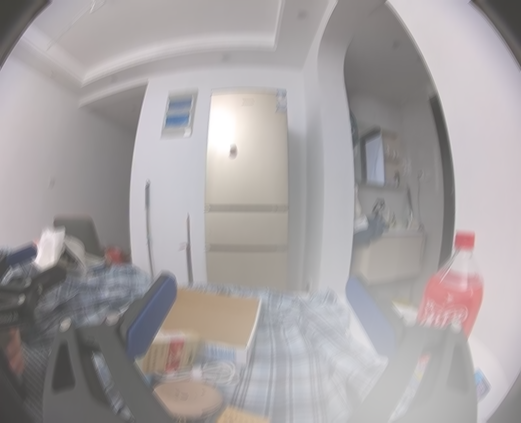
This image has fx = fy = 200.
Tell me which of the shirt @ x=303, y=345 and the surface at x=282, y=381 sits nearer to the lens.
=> the surface at x=282, y=381
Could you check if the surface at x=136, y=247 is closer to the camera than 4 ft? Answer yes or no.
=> no
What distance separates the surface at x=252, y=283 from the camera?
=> 4.1 ft
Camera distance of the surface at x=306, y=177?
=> 5.6 ft
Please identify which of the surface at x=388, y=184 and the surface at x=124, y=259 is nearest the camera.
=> the surface at x=388, y=184
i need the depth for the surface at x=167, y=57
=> 4.5 ft
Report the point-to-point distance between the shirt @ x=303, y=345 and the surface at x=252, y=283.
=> 3.2 ft
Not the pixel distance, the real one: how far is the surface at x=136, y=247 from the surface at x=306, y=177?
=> 5.8 ft
